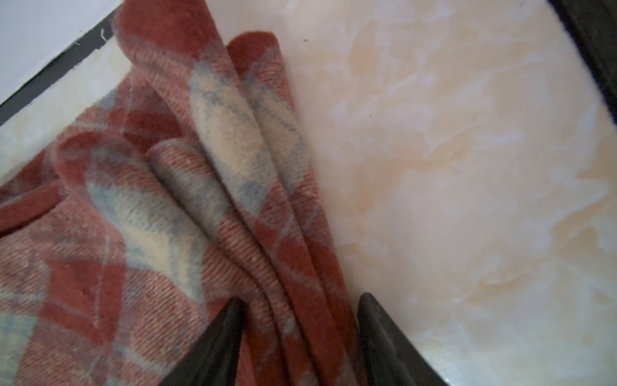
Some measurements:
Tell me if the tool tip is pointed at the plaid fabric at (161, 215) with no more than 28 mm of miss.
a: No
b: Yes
a
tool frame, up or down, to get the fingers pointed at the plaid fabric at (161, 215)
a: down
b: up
b
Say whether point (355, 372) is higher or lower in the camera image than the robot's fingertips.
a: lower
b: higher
a
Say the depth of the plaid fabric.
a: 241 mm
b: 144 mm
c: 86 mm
c
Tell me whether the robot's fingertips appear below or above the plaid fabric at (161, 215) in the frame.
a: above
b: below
b
